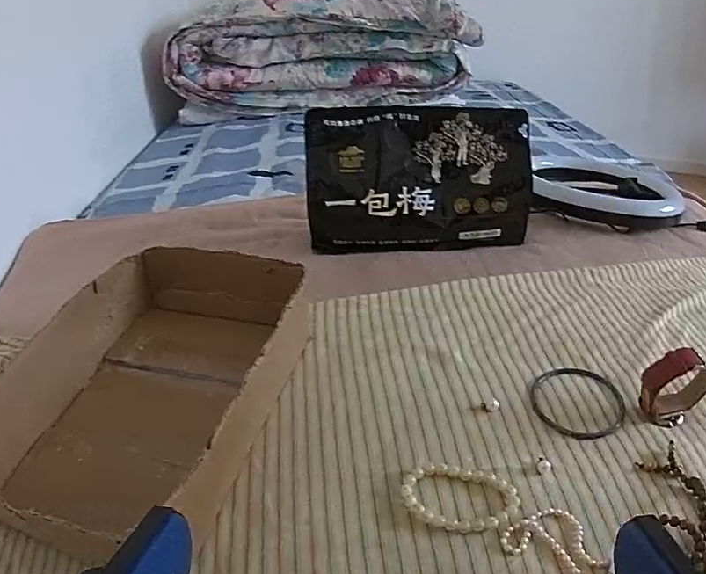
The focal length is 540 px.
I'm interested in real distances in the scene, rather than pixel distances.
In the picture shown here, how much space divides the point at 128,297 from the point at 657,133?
6.663ft

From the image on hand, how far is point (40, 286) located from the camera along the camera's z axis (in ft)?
1.806

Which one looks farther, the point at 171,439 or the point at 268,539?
the point at 171,439

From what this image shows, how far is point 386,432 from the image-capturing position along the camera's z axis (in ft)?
1.142

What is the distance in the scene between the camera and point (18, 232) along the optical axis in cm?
62.4

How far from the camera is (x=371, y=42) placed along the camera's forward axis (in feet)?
3.918

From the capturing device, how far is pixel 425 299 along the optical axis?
48.4 cm

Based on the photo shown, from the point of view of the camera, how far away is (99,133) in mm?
902

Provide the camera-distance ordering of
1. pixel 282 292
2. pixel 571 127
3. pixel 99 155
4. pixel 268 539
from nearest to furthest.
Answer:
pixel 268 539, pixel 282 292, pixel 99 155, pixel 571 127

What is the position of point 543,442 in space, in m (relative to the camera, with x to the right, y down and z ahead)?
(0.125, 0.100, 0.331)

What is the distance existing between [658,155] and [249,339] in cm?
200.9

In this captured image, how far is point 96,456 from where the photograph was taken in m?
0.326

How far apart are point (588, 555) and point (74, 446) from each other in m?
0.340

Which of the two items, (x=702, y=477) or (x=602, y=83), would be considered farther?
(x=602, y=83)

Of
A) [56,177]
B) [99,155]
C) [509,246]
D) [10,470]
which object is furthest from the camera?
[99,155]

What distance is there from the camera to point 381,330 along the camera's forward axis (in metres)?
0.448

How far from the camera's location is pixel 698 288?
0.482 meters

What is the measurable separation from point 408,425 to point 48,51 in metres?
0.762

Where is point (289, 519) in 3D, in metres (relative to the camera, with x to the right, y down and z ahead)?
(-0.038, 0.132, 0.292)

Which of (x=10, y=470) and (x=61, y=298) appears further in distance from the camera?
(x=61, y=298)

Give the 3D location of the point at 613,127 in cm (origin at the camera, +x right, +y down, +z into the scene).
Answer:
(95.1, -63.0, 181.3)

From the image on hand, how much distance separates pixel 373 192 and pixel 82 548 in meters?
0.423

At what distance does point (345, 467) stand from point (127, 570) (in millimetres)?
254
